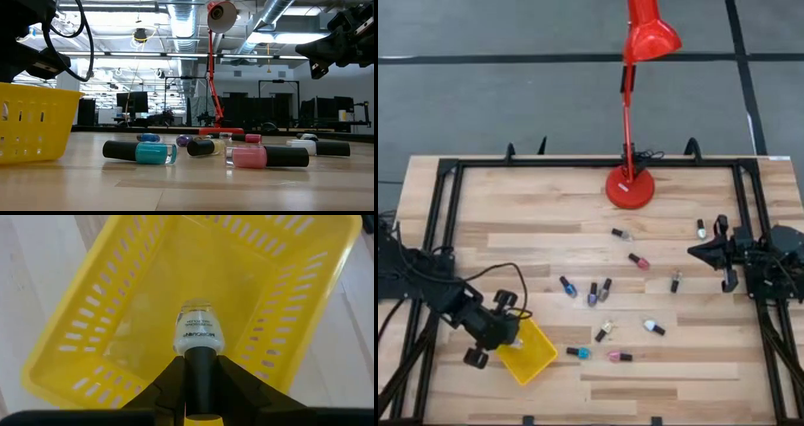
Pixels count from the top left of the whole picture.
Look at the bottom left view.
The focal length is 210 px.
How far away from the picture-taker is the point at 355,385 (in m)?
0.169

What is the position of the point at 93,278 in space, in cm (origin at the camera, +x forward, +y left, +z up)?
(10.9, 4.8, 2.2)

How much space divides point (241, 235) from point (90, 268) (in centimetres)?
11.1

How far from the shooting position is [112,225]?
106 millimetres

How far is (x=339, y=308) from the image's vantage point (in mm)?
174

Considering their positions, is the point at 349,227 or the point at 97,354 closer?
the point at 349,227

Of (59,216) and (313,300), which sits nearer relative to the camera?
(313,300)

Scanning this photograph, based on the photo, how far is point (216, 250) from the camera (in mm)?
166

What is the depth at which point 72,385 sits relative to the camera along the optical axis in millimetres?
108

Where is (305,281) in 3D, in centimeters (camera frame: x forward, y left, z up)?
(13.0, -7.2, 2.4)

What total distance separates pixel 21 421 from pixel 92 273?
0.283 ft

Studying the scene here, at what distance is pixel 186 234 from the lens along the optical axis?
165mm

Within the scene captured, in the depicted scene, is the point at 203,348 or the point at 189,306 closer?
the point at 203,348

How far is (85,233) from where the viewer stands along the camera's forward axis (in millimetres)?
160

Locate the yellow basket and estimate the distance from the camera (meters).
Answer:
[90, 325], 0.124 meters

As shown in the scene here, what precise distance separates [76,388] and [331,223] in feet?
0.538

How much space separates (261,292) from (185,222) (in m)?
0.079

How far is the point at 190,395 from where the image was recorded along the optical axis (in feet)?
0.287
